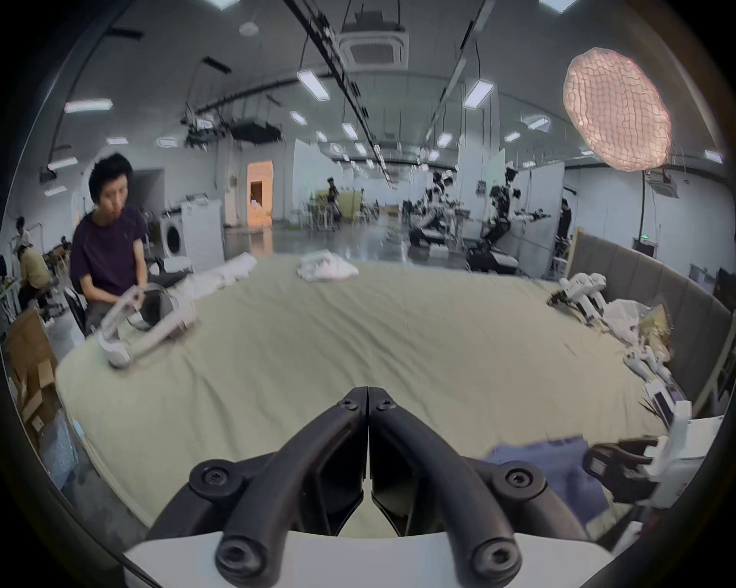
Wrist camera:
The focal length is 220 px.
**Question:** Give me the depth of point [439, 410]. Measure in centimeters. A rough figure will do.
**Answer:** From where the picture was taken, point [439, 410] is about 29cm away.

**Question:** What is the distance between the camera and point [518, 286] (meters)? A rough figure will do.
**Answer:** The distance between the lens and point [518, 286] is 0.90m.

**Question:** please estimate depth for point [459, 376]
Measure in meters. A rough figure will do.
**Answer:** Point [459, 376] appears at a camera distance of 0.37m.

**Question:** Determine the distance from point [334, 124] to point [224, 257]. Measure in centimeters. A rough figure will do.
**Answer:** From point [334, 124] to point [224, 257] it is 638cm.

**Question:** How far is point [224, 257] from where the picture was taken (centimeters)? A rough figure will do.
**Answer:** From the lens, point [224, 257] is about 228cm away.

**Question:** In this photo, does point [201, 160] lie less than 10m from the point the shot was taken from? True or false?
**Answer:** true

